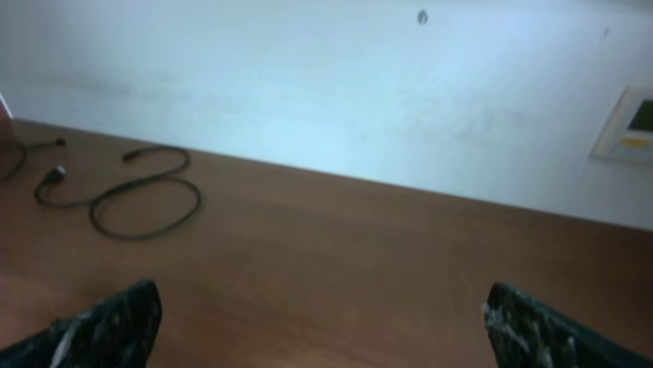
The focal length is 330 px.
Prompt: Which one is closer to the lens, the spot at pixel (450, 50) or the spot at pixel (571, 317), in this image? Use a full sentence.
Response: The spot at pixel (450, 50) and the spot at pixel (571, 317) differ in depth, and the closer of them is the spot at pixel (571, 317).

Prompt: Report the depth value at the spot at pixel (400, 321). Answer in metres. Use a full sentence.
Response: Looking through the camera, the spot at pixel (400, 321) is about 0.439 metres away.

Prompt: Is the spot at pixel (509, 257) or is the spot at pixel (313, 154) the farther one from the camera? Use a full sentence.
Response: Given the spot at pixel (509, 257) and the spot at pixel (313, 154), the farther one from the lens is the spot at pixel (313, 154).

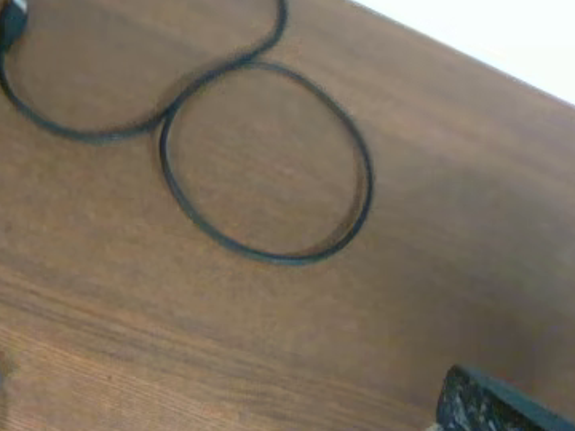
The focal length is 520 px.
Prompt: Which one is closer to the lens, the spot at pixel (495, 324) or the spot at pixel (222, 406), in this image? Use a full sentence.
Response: The spot at pixel (495, 324) and the spot at pixel (222, 406) differ in depth, and the closer of them is the spot at pixel (222, 406).

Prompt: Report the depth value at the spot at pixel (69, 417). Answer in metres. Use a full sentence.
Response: Looking through the camera, the spot at pixel (69, 417) is about 0.302 metres away.

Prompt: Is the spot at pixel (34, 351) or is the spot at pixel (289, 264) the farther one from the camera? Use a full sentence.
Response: Given the spot at pixel (34, 351) and the spot at pixel (289, 264), the farther one from the lens is the spot at pixel (289, 264).

